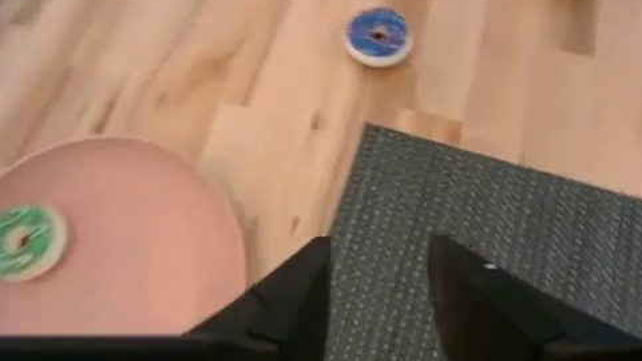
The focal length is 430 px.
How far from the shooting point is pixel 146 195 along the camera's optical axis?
0.971ft

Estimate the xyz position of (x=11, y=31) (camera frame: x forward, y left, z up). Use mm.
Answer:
(363, 251, 121)

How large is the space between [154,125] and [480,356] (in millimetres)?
299

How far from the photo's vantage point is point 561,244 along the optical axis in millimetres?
271

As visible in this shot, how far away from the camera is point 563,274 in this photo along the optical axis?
0.867 ft

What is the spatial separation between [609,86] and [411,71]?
0.15 m

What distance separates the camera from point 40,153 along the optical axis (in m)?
0.29

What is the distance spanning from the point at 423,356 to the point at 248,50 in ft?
0.83

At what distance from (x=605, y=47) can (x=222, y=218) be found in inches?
12.21

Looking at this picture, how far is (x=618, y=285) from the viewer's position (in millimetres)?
259

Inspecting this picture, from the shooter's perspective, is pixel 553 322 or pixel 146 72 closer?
pixel 553 322

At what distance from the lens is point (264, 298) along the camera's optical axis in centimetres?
7.2

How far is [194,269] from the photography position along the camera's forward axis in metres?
0.28

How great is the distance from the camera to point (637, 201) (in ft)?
0.91

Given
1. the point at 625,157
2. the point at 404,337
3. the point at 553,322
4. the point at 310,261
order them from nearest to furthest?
the point at 553,322 → the point at 310,261 → the point at 404,337 → the point at 625,157

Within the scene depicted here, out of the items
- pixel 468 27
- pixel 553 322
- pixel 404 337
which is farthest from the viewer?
pixel 468 27

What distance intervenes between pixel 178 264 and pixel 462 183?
0.19 metres

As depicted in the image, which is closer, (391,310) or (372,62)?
(391,310)

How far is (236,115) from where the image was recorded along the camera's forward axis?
32.2cm

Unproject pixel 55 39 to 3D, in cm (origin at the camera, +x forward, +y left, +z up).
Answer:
(35.7, 21.3, 11.3)

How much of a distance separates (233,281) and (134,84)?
0.18m

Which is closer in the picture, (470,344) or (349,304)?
(470,344)

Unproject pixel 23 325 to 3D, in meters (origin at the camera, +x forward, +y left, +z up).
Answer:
(0.273, 0.183, -0.089)
